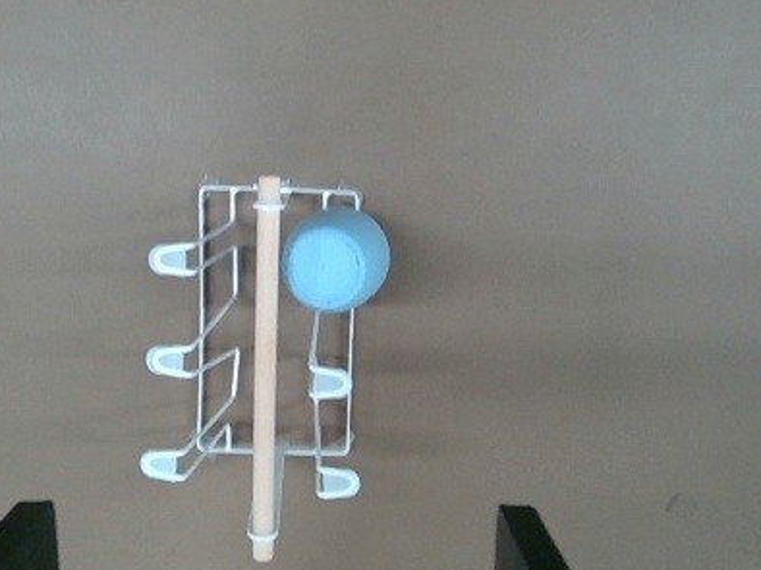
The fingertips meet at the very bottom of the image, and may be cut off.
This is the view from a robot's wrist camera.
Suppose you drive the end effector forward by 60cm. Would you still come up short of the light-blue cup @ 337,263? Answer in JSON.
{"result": false}
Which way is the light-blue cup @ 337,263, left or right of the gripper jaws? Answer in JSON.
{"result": "right"}
